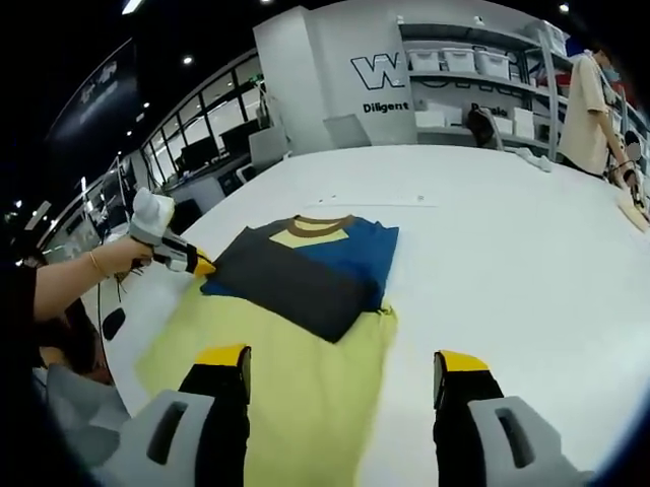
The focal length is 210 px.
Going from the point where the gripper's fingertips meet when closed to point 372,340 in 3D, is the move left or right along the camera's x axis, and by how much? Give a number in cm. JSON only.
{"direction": "right", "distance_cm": 2.4}

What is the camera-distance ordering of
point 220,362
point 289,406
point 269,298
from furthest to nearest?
point 269,298, point 289,406, point 220,362

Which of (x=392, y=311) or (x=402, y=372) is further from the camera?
(x=392, y=311)

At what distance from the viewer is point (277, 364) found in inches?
7.87

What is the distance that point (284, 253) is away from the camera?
35.1 centimetres

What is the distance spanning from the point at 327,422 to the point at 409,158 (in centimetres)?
75.7

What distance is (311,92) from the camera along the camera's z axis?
1890 mm

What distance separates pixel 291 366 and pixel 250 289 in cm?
14.3

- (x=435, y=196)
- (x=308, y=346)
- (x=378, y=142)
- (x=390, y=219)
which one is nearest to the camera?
(x=308, y=346)

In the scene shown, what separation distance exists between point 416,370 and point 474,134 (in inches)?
80.26

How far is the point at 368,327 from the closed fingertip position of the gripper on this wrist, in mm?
95

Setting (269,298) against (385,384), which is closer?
(385,384)

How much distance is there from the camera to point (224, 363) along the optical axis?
8.0 cm

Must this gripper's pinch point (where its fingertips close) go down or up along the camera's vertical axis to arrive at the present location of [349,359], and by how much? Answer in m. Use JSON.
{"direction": "down", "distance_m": 0.048}

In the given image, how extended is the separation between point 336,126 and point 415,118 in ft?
2.376

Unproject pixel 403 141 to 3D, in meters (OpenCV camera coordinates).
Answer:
(0.779, -1.334, 2.192)

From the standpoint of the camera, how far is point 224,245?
437 mm

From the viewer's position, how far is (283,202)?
54.9 cm

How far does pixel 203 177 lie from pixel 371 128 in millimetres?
1972

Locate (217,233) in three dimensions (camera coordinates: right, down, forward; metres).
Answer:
(-0.313, -0.054, 0.497)

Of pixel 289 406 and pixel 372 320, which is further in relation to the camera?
pixel 372 320

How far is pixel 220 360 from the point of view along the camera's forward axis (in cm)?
8.1

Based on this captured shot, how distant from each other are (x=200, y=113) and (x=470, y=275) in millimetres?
4912

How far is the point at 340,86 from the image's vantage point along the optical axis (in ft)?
6.435

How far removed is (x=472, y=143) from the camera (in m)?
1.618

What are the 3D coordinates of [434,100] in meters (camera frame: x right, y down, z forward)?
(1.073, -1.710, 1.748)

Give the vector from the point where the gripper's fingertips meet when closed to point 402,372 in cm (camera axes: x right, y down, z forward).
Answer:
(4.9, 5.4, 4.2)
